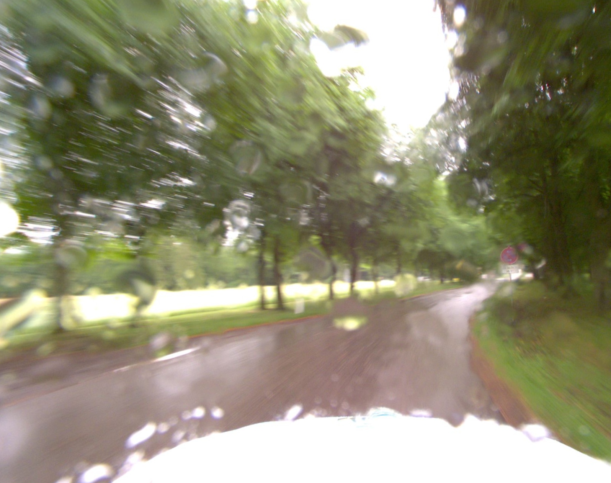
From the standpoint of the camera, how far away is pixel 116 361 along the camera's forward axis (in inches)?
295

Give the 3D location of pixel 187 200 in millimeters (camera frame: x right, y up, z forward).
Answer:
(-5383, 1828, 18872)

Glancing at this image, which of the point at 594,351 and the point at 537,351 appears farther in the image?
the point at 537,351

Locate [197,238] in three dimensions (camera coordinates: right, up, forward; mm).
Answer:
(-5289, 58, 20030)

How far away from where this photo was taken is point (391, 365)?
19.2ft

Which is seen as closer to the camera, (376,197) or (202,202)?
(202,202)

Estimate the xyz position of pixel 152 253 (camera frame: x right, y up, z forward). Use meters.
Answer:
(-8.44, -0.76, 22.64)

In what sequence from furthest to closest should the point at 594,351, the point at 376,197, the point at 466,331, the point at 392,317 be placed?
the point at 376,197
the point at 392,317
the point at 466,331
the point at 594,351

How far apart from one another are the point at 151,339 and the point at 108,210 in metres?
11.5

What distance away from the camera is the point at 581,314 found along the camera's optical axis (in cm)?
1132

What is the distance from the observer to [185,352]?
322 inches

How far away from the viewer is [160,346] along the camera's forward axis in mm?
8998

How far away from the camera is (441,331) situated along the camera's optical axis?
9.48 m

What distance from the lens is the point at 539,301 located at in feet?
60.3

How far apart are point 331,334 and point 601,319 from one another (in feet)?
28.0

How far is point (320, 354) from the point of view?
7.14m

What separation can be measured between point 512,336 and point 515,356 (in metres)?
3.17

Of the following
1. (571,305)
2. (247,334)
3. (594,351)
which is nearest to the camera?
(594,351)

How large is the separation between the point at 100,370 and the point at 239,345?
8.34 ft

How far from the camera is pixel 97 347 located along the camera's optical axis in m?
10.2

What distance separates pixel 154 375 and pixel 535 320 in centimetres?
1175

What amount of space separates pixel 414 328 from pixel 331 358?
444cm

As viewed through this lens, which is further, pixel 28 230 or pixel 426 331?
pixel 28 230
